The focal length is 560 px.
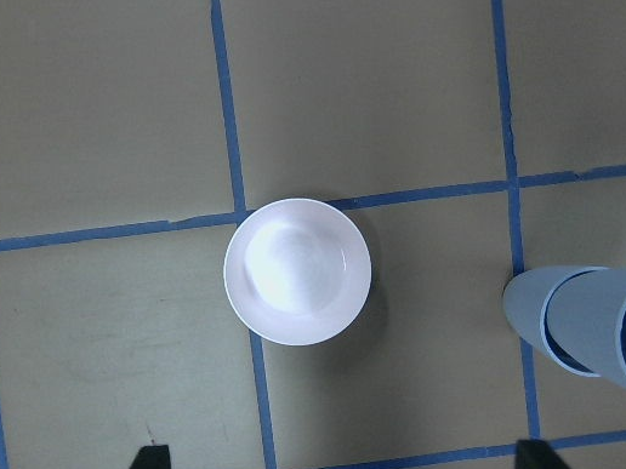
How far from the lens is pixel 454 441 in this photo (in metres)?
0.508

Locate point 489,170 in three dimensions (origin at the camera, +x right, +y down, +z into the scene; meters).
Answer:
(0.155, -0.056, 0.503)

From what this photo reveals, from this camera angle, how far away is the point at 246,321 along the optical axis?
0.459 meters

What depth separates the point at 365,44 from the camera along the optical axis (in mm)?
496

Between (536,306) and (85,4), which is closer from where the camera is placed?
(536,306)

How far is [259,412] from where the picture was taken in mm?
501

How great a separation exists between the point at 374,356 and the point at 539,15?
0.332m

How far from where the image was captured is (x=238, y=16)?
0.491 meters

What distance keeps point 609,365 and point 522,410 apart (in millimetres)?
196

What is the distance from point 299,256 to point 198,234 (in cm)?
9.1

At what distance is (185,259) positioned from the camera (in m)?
0.495

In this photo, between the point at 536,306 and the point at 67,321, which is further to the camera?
the point at 67,321

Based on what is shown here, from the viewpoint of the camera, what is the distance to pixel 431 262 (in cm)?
50.3

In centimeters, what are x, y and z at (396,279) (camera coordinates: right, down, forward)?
(7.4, 4.0, 50.2)

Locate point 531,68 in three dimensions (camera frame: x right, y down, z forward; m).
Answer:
(0.191, -0.145, 0.502)

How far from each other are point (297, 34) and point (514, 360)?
0.347 metres

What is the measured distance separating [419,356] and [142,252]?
264 mm

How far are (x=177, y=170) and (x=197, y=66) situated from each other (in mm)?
92

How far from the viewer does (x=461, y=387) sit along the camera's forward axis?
50.7cm

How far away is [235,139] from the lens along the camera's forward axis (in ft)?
1.622
